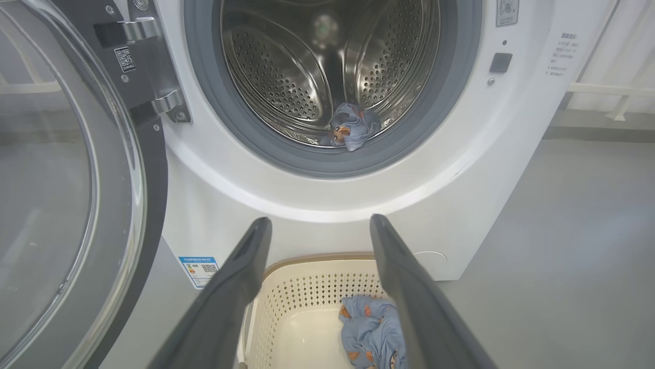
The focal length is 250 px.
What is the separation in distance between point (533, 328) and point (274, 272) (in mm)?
492

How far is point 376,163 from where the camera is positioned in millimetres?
379

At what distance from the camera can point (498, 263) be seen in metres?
0.570

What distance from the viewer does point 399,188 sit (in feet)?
1.319

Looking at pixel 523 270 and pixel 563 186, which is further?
pixel 563 186

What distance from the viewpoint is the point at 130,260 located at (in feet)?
0.814

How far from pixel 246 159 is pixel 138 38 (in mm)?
188

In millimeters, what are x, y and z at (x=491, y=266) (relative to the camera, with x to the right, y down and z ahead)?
(374, 201, 564)

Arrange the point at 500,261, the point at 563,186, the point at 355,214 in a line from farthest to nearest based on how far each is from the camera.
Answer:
the point at 563,186 → the point at 500,261 → the point at 355,214

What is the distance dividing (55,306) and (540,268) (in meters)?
0.798

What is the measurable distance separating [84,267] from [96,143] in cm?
10.7

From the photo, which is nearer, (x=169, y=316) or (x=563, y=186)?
(x=169, y=316)

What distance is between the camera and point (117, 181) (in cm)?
22.5

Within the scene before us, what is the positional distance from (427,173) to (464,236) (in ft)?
0.491

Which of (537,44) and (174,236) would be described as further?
(174,236)

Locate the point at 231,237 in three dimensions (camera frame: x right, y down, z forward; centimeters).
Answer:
(-17.0, 10.4, 43.8)

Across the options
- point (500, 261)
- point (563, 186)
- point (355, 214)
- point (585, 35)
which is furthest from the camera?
point (563, 186)

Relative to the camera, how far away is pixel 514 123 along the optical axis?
1.069 ft

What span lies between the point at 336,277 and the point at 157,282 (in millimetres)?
397

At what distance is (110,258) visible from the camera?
0.227 meters

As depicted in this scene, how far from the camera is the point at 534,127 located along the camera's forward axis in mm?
327

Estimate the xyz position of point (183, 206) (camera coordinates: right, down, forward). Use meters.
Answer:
(-0.231, 0.046, 0.398)

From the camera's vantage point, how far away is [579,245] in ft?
1.980
